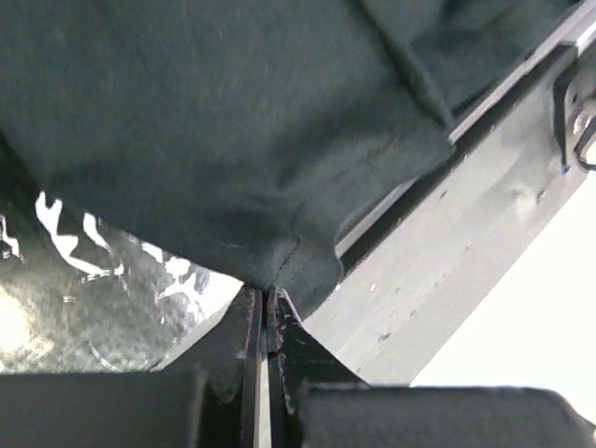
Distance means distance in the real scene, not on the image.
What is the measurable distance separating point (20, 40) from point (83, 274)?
0.250 feet

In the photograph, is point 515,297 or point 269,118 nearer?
point 269,118

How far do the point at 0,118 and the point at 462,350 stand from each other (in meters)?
0.327

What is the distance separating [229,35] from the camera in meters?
0.163

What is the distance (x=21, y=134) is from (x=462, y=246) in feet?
0.838

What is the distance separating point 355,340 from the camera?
0.883ft

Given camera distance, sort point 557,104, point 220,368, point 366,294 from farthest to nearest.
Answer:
point 557,104 > point 366,294 > point 220,368

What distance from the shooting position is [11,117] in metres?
0.130

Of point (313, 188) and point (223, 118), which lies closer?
point (223, 118)

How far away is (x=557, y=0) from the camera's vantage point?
25.3 cm

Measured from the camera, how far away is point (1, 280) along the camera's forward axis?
14.5cm

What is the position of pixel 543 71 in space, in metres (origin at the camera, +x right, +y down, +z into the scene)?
(0.155, -0.096, 0.309)

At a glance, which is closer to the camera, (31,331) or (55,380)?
(55,380)

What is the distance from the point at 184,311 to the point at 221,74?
0.094 meters

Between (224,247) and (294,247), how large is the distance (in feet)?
0.112

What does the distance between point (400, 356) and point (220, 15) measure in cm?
22.9

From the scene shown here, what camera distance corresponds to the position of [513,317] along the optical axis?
15.34 inches

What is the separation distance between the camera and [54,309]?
15.8 cm

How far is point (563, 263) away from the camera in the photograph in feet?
1.370

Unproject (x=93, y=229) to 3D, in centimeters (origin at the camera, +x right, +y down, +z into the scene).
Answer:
(-7.0, 0.2, 15.8)

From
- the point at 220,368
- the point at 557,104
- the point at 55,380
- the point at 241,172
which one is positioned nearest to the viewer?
the point at 55,380

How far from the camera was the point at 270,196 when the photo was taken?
0.188 m

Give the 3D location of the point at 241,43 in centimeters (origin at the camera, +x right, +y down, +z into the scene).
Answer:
(-2.0, -6.3, 16.7)
